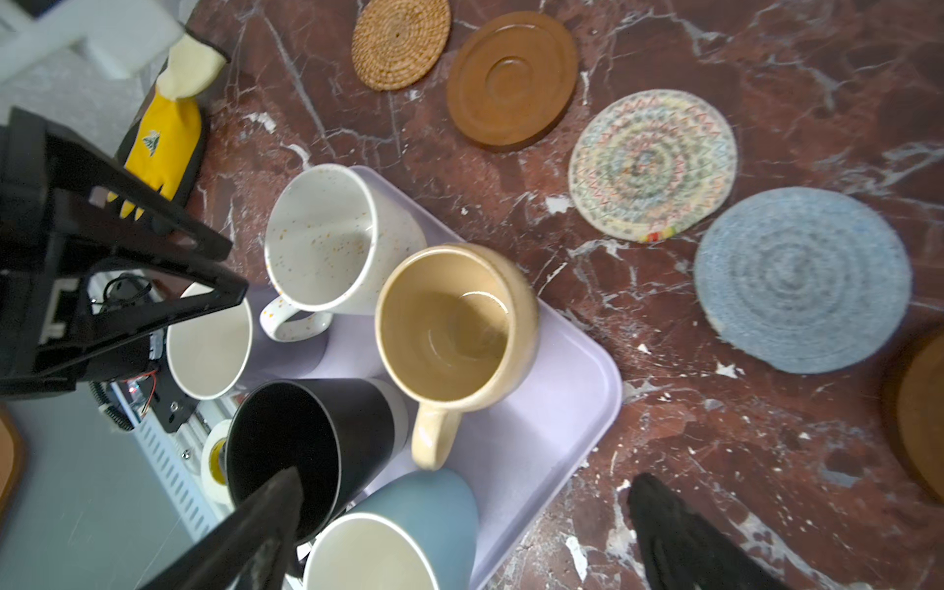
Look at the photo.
Sideways move to line up with the brown coaster seen at (x=401, y=31), please. I need it in mm.
=> 61 left
can u tell if the lavender tray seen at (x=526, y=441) is left or right of gripper
=> right
What vertical offset, in the gripper frame, lies between the brown coaster seen at (x=401, y=31) and the gripper's approach axis, in mm?
=> 160 up
Is the grey-blue coaster seen at (x=801, y=261) to your left, gripper-wise? Yes or no?
=> no
fingers to the beige mug seen at (x=457, y=306) how far
I need it in mm. Leave out the unit.
=> 167
What is the projected distance from the fingertips to the lavender tray along the approach direction, in mm? Leave out the unit.
=> 118
Determine the axial distance between the fingertips and the brown coaster seen at (x=401, y=31). I need it in mm. Leave out the unit.
=> 332
How far should the end effector advance along its axis to be level with the grey-blue coaster seen at (x=801, y=261), in mm? Leave out the unit.
=> 134
